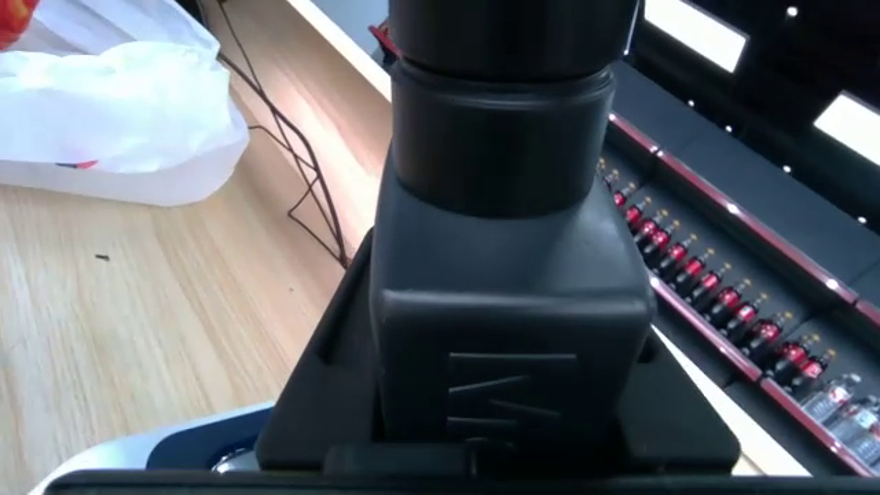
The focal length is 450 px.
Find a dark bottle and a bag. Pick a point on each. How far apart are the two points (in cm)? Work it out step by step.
Dark bottle: pixel (710, 281), depth ≈ 157.2 cm
Bag: pixel (124, 128), depth ≈ 22.2 cm
Gap in the image plane ≈ 113.8 cm
Depth gap = 157.2 − 22.2 = 135.0 cm
Straight-line distance = √(gap in the image plane² + depth gap²) = √(113.8² + 135.0²) = 176.6 cm
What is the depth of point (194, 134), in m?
0.27
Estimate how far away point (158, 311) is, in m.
0.23
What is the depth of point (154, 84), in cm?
24.7
